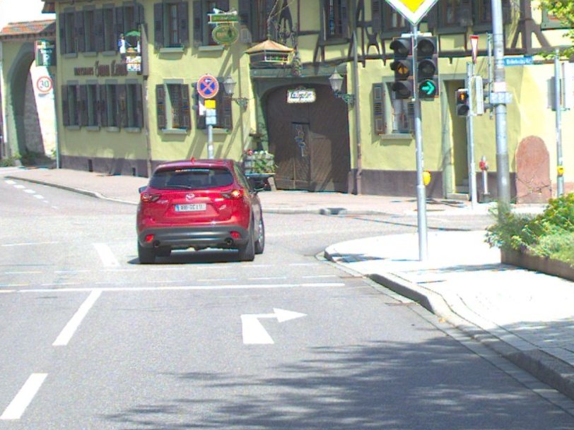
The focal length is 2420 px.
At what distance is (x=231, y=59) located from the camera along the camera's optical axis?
73.9 meters

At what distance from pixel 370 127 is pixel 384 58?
2516 millimetres

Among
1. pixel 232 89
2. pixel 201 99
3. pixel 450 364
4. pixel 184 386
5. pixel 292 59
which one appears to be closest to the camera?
pixel 184 386

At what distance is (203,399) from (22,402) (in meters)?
1.16

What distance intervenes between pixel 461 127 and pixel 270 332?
42.7m

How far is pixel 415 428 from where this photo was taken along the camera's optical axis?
46.3 feet

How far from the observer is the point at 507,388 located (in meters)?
16.4

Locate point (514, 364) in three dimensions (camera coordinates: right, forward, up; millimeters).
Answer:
(1717, 18248, -1126)

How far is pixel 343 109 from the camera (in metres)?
68.8

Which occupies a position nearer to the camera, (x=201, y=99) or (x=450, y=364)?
(x=450, y=364)

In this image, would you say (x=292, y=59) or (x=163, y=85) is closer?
(x=292, y=59)

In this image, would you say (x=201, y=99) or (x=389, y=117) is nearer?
(x=389, y=117)

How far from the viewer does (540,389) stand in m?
16.4

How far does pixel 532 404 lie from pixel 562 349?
339 cm

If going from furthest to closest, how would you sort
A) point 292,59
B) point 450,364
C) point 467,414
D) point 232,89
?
point 292,59, point 232,89, point 450,364, point 467,414

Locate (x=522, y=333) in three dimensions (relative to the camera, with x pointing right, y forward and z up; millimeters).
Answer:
(2037, 20911, -1021)

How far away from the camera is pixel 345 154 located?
69.0m

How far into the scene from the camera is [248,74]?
64289 millimetres

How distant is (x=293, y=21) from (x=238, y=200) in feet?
110

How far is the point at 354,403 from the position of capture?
612 inches

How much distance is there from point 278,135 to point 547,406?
56809 millimetres

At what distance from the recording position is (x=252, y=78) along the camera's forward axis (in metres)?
71.0

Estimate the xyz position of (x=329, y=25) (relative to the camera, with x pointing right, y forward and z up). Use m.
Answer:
(1.21, 68.46, 5.33)
